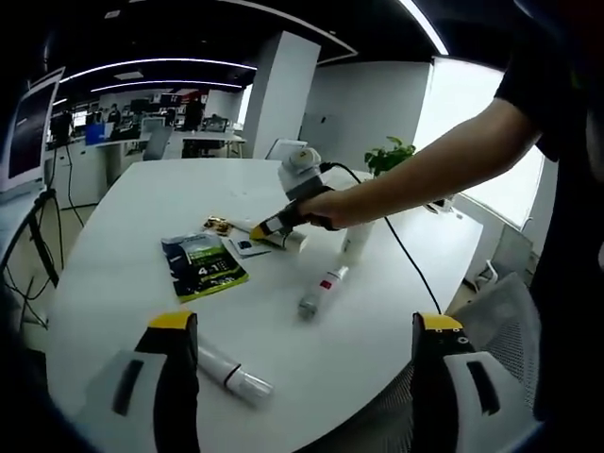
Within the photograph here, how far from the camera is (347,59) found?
2.693 meters

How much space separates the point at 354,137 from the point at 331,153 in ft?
1.765

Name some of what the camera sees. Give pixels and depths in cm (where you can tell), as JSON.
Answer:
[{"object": "white tube", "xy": [232, 376], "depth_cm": 13.7}, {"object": "cable", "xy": [408, 256]}, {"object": "potted plant", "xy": [389, 159], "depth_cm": 99.4}, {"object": "white bottle", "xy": [357, 239], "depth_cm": 37.6}]

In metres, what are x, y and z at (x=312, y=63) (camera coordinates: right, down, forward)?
(0.103, -2.607, 2.428)

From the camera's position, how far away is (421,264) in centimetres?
45.2

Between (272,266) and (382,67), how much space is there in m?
3.460

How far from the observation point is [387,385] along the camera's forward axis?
0.170 meters

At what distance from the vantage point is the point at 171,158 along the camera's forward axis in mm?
1777

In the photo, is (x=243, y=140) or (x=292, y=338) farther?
(x=243, y=140)

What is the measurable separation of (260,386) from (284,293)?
0.523 feet

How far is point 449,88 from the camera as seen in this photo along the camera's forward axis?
1627mm

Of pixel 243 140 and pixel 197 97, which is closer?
pixel 243 140

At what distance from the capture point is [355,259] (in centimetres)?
40.0

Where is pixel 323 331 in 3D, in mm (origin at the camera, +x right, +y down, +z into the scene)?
(22, 142, 239)

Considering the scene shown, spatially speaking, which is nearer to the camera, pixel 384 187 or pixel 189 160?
pixel 384 187

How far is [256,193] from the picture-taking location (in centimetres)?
62.7

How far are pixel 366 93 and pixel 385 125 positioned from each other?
70.0cm

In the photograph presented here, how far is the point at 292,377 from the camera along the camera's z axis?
6.74 inches
